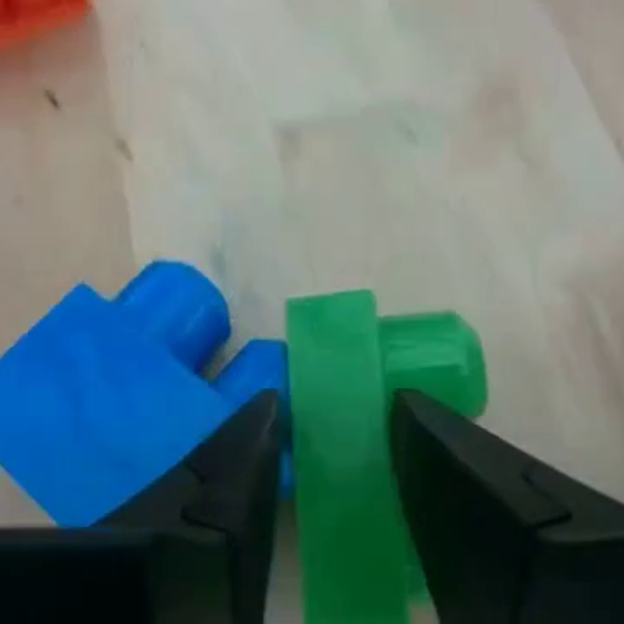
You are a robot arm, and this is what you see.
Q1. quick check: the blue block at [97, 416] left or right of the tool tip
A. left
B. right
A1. A. left

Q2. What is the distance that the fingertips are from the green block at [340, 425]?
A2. 0.3 inches

